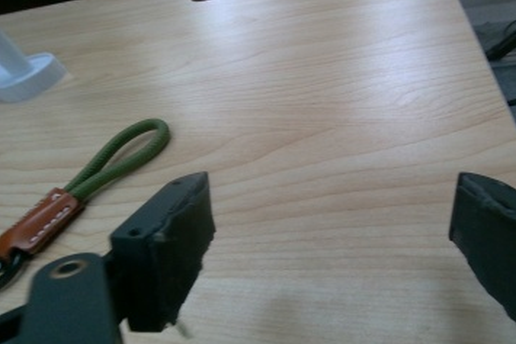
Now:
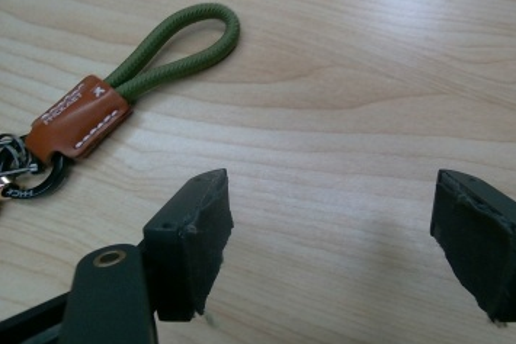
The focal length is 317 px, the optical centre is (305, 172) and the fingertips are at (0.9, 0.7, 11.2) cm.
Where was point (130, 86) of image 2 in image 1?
[81, 188]
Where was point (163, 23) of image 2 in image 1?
[111, 141]
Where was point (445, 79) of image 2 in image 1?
[332, 118]
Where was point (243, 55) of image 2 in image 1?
[173, 148]
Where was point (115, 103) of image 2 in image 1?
[67, 202]
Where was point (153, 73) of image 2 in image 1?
[99, 175]
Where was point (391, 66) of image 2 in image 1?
[287, 122]
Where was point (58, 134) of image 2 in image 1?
[18, 234]
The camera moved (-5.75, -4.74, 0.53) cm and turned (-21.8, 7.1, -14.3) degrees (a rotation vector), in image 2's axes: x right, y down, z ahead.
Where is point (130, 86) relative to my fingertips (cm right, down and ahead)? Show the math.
Same point in image 1: (81, 188)
Lens distortion: small
Corrected for the turn = (81, 188) rotated by (21.8, -7.1, 14.3) degrees = (10, -17)
Disparity in x = 10 - 130 = -120 px
Pixels from centre = 10 - 305 = -295 px
Depth = (focal length * move right - pixels from centre * move ahead) / disparity = (317 * (-5.75) - (-295) * 0.53) / (-120) = (-1822.75 - (-156.35)) / (-120) = -1666.4 / (-120) = 13.9 cm
Right of the camera = (x - centre x) * depth / focal length = (130 - 305) * 13.9 / 317 = -7.7 cm
Down from the camera = (y - centre y) * depth / focal length = (86 - 172) * 13.9 / 317 = -3.8 cm
From the fingertips = (right, down, depth) - fingertips = (-7.7, -3.8, 13.9) - (0.9, 0.7, 11.2) = (-8.6, -4.5, 2.7) cm
Is that point where the fingertips would close? no
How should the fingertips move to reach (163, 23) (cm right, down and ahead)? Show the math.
Same point in image 1: (111, 141)
Lens distortion: small
Corrected for the turn = (111, 141) rotated by (21.8, -7.1, 14.3) degrees = (48, -71)
Disparity in x = 48 - 163 = -115 px
Pixels from centre = 48 - 305 = -257 px
Depth = (focal length * move right - pixels from centre * move ahead) / disparity = (317 * (-5.75) - (-257) * 0.53) / (-115) = (-1822.75 - (-136.21)) / (-115) = -1686.54 / (-115) = 14.7 cm
Right of the camera = (x - centre x) * depth / focal length = (163 - 305) * 14.7 / 317 = -6.6 cm
Down from the camera = (y - centre y) * depth / focal length = (23 - 172) * 14.7 / 317 = -6.9 cm
From the fingertips = (right, down, depth) - fingertips = (-6.6, -6.9, 14.7) - (0.9, 0.7, 11.2) = (-7.5, -7.6, 3.5) cm
Is that point where the fingertips would close? no
